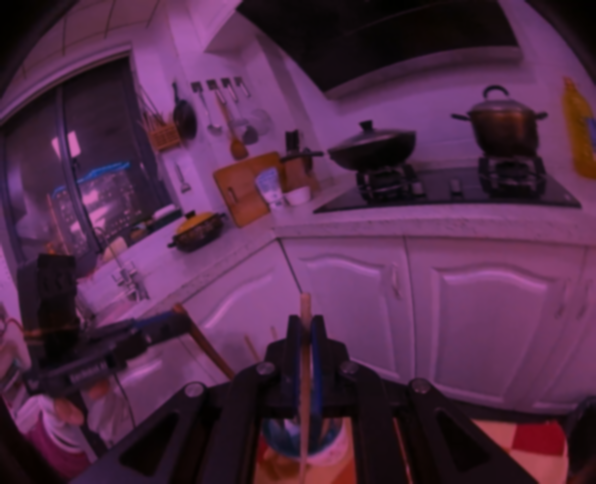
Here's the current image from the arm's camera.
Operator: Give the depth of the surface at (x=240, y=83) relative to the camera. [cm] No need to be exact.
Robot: 91 cm
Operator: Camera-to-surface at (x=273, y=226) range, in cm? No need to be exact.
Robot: 76 cm
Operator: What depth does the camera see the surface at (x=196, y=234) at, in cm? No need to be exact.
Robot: 90 cm
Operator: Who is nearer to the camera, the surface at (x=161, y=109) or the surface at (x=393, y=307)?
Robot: the surface at (x=393, y=307)
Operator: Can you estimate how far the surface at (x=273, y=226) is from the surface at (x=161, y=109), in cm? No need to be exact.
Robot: 95 cm
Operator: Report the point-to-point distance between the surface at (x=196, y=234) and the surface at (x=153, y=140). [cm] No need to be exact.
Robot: 58 cm
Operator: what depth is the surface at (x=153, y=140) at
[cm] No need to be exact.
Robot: 85 cm
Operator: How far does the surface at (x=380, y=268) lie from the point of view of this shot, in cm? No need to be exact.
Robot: 58 cm
